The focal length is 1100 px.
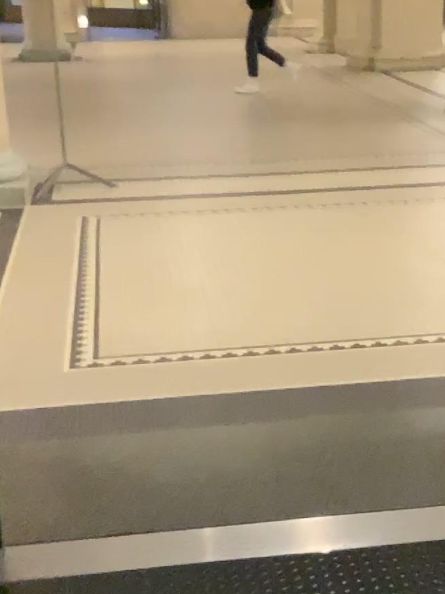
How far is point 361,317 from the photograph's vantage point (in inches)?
168

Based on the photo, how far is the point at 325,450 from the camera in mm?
3184

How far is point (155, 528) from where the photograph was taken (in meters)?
2.78

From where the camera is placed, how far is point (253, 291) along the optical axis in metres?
4.60

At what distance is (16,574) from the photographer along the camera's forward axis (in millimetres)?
2580

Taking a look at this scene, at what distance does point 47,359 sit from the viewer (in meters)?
3.96

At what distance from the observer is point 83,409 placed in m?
3.53

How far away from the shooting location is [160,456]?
10.5 ft

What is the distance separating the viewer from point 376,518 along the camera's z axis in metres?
2.78
